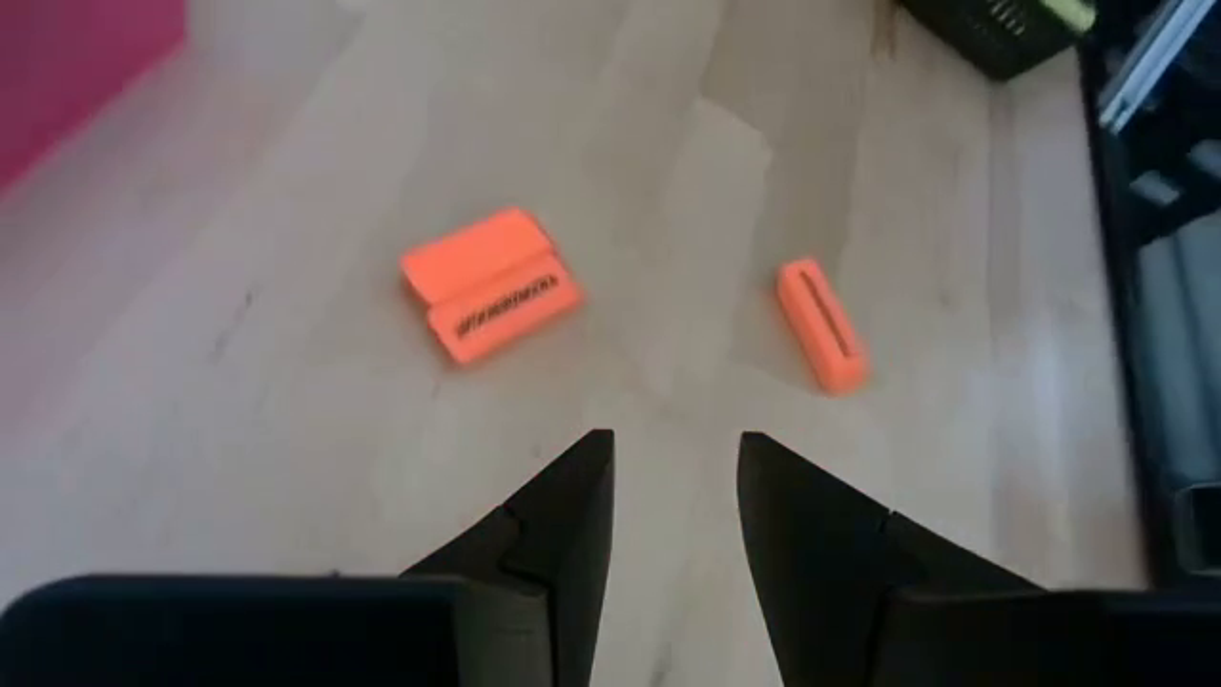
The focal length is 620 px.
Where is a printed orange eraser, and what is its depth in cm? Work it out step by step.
Pixel: (836, 355)
Edges: (792, 263), (853, 390)
Size in the image = sqrt((853 - 792)^2 + (390 - 263)^2) = 141 px
Actual size ≈ 6.0 cm
Distance = focal length * actual size / size in the image = 620 * 6.0 / 141 = 26.4 cm
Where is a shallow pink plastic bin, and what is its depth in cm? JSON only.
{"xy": [79, 44], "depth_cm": 17.7}
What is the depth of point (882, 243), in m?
0.313
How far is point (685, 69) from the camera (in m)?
0.310
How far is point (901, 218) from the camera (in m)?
0.326
